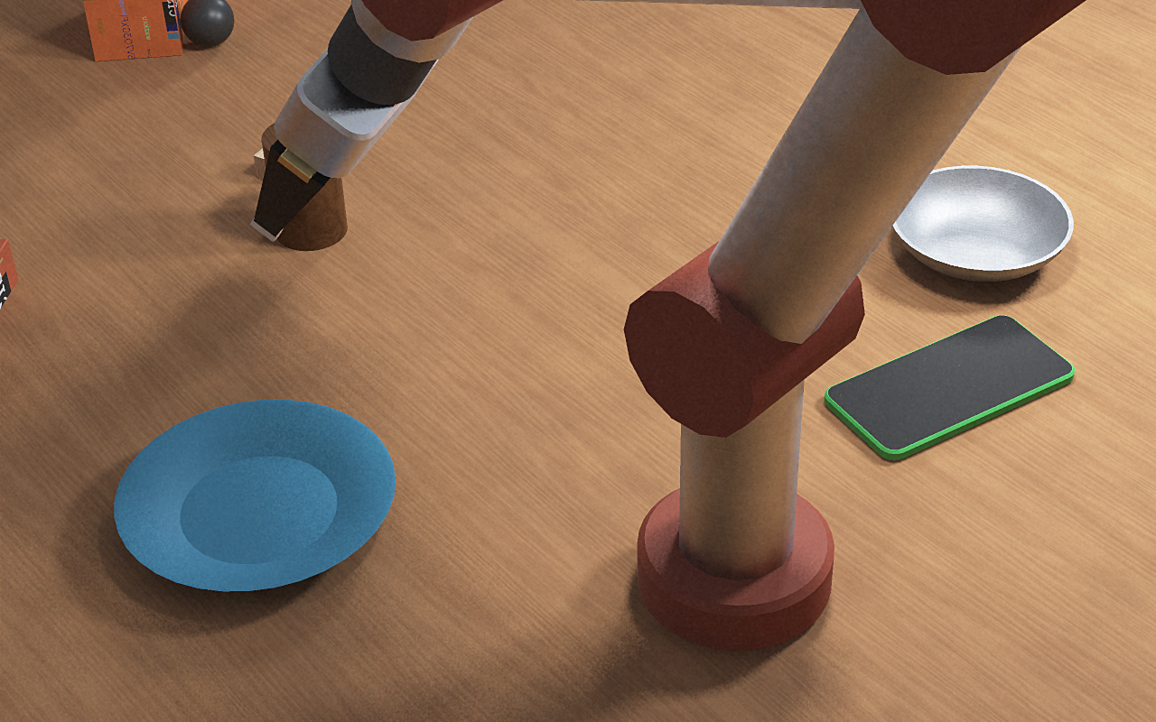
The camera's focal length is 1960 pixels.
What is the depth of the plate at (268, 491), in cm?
113.3
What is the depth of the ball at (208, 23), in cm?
154.5
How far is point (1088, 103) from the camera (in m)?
1.495
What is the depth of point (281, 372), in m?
1.267
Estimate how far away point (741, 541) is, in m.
1.047
